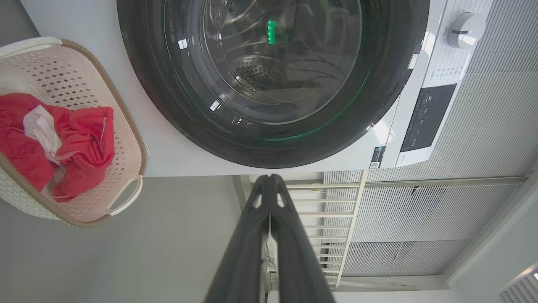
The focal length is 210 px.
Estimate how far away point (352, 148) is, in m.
0.466
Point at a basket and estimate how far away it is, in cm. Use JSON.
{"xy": [126, 126], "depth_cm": 43.4}
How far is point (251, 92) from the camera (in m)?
0.425
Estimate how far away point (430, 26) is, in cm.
32.7
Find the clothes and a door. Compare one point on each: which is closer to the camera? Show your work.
Clothes: pixel (83, 139), depth: about 29.8 cm
Door: pixel (378, 105), depth: about 36.4 cm
Depths: 29.8 < 36.4
Closer: clothes
